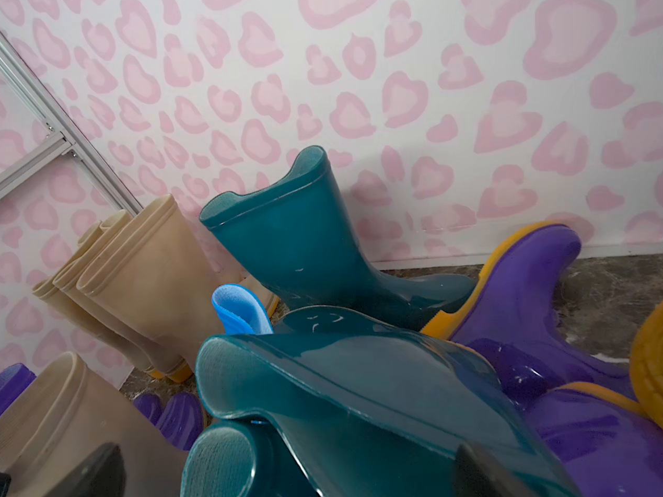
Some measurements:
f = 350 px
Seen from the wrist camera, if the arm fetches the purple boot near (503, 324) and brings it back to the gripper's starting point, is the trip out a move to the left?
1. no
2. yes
1
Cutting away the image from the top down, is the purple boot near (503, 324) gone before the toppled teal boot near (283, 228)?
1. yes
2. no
2
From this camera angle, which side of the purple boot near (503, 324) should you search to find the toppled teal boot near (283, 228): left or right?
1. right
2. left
2
